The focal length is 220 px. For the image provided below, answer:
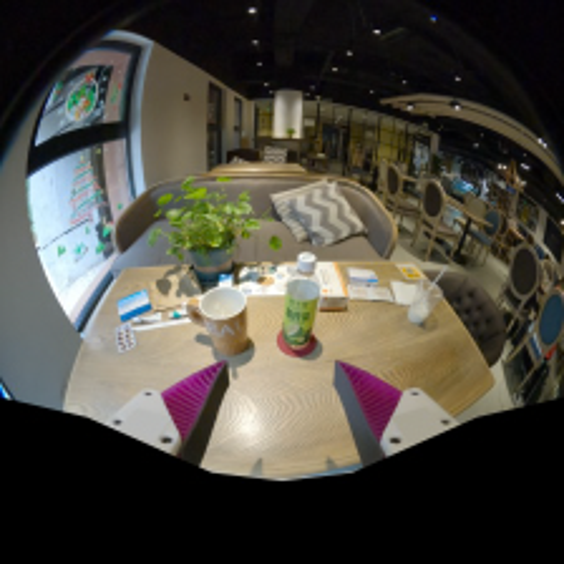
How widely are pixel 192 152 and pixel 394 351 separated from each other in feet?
10.24

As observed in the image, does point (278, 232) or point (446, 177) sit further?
point (446, 177)

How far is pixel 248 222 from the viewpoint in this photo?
56.4 centimetres

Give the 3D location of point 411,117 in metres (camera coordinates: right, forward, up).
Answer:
(3.652, 3.996, 4.661)

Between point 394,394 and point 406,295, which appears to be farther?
point 406,295

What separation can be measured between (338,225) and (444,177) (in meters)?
6.00

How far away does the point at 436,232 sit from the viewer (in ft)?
7.06

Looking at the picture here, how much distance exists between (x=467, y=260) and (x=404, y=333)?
318.0 centimetres

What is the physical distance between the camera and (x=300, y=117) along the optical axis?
3.99 m

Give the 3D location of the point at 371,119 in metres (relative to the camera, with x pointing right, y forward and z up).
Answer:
(2.522, 4.611, 4.620)

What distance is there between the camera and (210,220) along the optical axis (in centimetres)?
51.4

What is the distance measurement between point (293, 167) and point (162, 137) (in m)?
1.62

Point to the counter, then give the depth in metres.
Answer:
[378, 348], 0.473 metres

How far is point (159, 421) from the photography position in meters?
0.07

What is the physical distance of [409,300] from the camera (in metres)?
0.61

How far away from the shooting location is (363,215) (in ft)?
4.63

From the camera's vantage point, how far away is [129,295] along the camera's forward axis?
0.52 m

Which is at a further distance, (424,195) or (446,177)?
(446,177)

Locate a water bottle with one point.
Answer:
[300,303]
